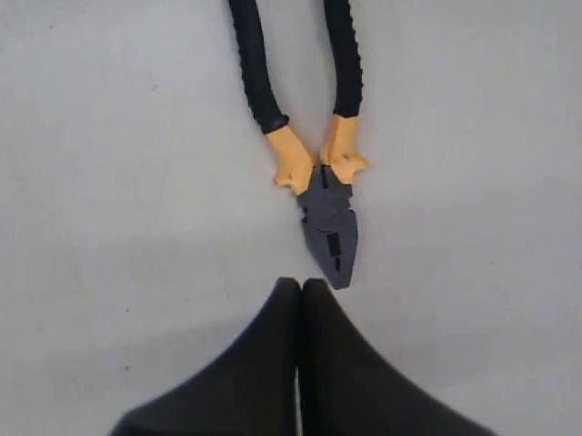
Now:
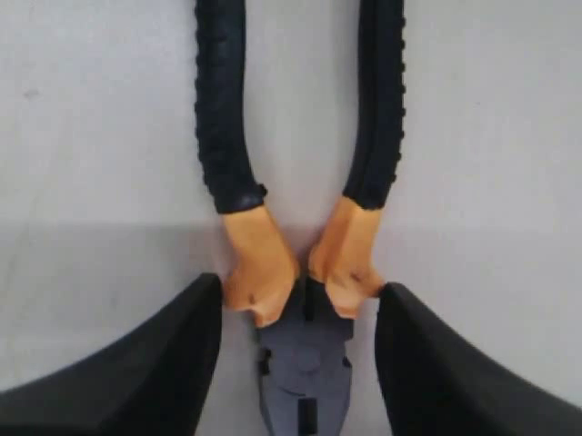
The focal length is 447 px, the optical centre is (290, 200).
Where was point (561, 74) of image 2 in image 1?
[468, 12]
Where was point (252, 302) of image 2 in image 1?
[290, 178]
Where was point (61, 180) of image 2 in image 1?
[178, 130]
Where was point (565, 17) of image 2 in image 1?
out of view
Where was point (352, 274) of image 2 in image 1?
[343, 155]
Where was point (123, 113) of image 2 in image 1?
[203, 88]
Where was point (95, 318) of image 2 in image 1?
[208, 204]
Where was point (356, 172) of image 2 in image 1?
[338, 98]
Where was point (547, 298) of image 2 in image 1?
[483, 161]
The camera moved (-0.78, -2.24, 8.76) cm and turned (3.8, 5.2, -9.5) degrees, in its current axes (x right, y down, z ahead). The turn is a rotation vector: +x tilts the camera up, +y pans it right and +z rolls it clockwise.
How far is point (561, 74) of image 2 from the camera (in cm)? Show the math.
Same point in image 1: (468, 12)
Lens distortion: small
With the camera's turn undone = (468, 12) rotated by (-3.8, -5.2, 9.5) degrees = (444, 78)
Parallax in x = 444 − 561 = -117 px
Pixels from centre = 444 − 290 = 154 px
Depth = (focal length × move right − pixels from centre × move ahead) / parallax = (447 × (-0.78) − 154 × 8.76) / (-117) = (-348.66 − 1349.04) / (-117) = -1697.7 / (-117) = 14.5 cm
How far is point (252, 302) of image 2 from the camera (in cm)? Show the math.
Same point in image 1: (290, 178)
Lens distortion: small
With the camera's turn undone = (290, 178) rotated by (-3.8, -5.2, 9.5) degrees = (251, 204)
Parallax in y = 204 − 302 = -98 px
Pixels from centre = 204 − 200 = 4 px
Depth = (focal length × move down − pixels from centre × move ahead) / parallax = (447 × (-2.24) − 4 × 8.76) / (-98) = (-1001.28 − 35.04) / (-98) = -1036.32 / (-98) = 10.6 cm
